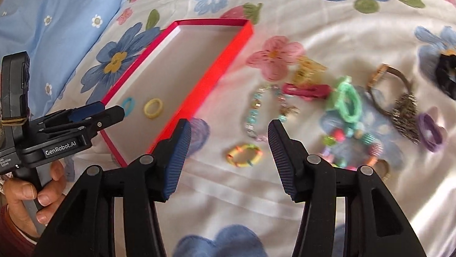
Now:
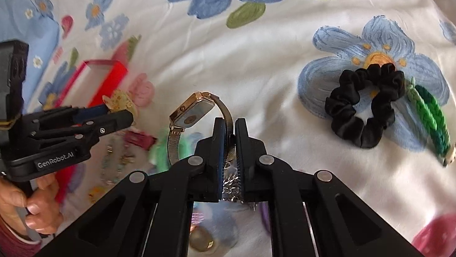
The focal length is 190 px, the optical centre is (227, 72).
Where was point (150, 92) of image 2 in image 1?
[300, 51]
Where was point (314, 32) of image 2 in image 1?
[414, 28]
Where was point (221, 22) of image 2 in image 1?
[350, 6]
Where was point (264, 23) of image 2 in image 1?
[385, 15]
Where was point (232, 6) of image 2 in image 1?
out of view
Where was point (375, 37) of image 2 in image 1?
[448, 39]
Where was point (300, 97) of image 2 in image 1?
[421, 66]
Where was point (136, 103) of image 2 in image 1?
[285, 60]
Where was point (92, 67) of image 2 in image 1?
[189, 28]
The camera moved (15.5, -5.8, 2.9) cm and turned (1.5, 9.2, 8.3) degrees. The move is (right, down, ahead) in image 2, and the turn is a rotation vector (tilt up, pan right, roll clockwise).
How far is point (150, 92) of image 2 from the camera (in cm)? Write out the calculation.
In image 1: (300, 51)
Lens distortion: too large to triangulate
Estimated depth ≈ 22.9 cm
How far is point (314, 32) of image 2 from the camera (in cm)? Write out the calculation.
In image 1: (414, 28)
Lens distortion: too large to triangulate
Estimated depth ≈ 20.6 cm
